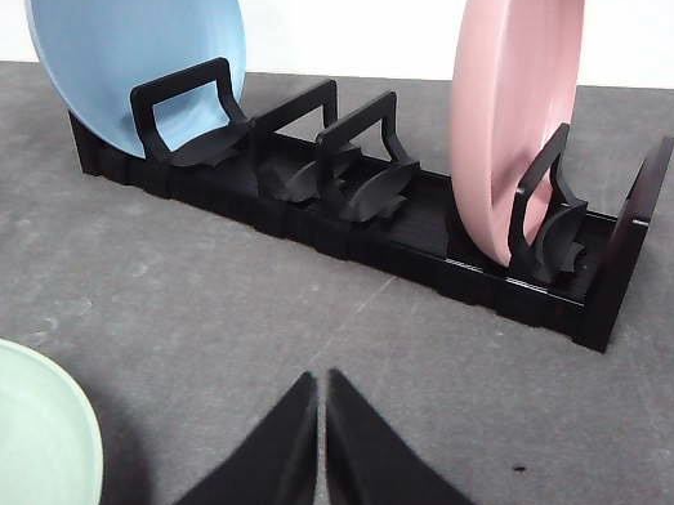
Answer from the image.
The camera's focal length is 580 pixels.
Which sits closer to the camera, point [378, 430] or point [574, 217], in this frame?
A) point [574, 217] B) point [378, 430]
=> B
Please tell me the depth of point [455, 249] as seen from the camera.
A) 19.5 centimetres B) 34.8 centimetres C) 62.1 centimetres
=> B
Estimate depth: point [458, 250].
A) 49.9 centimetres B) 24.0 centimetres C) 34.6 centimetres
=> C
